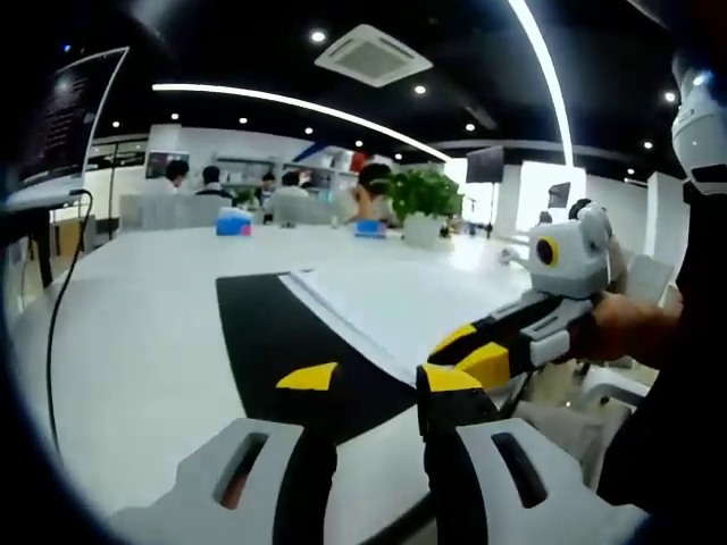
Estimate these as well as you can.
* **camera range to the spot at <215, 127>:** 360 centimeters
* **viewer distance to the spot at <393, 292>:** 35 centimeters
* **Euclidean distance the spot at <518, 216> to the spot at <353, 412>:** 557 centimeters
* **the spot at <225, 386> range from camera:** 12 centimeters
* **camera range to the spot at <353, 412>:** 13 centimeters
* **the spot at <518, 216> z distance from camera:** 454 centimeters
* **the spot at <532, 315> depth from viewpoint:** 18 centimeters
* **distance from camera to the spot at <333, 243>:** 74 centimeters
